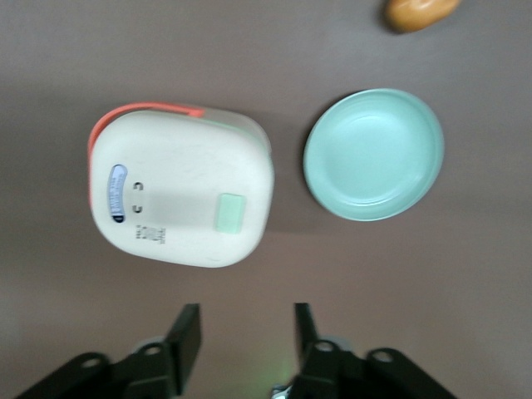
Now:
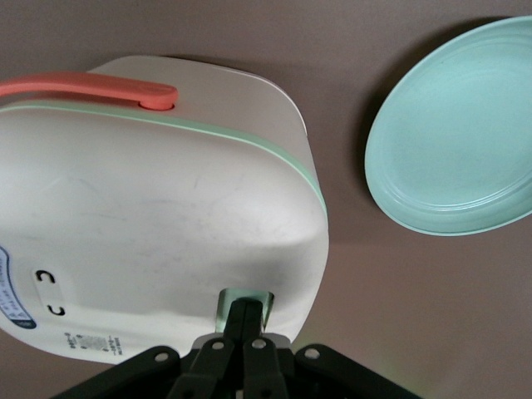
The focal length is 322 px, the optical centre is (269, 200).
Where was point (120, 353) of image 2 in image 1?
[164, 242]
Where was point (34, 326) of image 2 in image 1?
[122, 220]
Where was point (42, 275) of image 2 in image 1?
[137, 185]
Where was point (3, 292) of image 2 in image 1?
[116, 195]
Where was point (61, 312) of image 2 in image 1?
[139, 210]
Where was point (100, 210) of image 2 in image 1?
[172, 149]
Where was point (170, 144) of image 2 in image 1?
[202, 126]
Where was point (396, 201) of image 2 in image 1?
[328, 197]
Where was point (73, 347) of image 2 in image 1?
[138, 237]
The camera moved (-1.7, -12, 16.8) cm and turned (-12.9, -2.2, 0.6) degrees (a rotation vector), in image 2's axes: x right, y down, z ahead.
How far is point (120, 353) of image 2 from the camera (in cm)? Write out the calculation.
Same point in image 1: (164, 242)
Lens distortion: small
Corrected for the turn = (164, 242) rotated by (12.9, 2.2, -0.6) degrees = (178, 170)
Disparity in y = 170 − 353 = -183 px
Pixels from centre = 170 − 200 = -30 px
Depth = (focal length × move down − pixels from centre × move ahead) / disparity = (322 × (-12) − (-30) × 16.8) / (-183) = (-3864 − (-504)) / (-183) = -3360 / (-183) = 18.4 cm
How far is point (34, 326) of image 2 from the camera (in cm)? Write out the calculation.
Same point in image 1: (122, 220)
Lens distortion: small
Corrected for the turn = (122, 220) rotated by (12.9, 2.2, -0.6) degrees = (135, 149)
Disparity in y = 149 − 326 = -177 px
Pixels from centre = 149 − 200 = -51 px
Depth = (focal length × move down − pixels from centre × move ahead) / disparity = (322 × (-12) − (-51) × 16.8) / (-177) = (-3864 − (-856.8)) / (-177) = -3007.2 / (-177) = 17.0 cm
